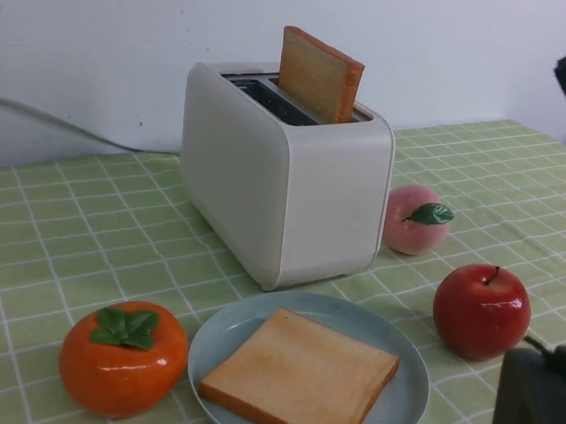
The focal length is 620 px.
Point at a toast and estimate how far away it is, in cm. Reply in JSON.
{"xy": [300, 381], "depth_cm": 45.6}
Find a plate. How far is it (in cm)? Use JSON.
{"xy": [398, 409], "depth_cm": 47.4}
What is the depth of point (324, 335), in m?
0.510
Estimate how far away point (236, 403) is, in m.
0.435
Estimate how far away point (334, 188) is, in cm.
53.0
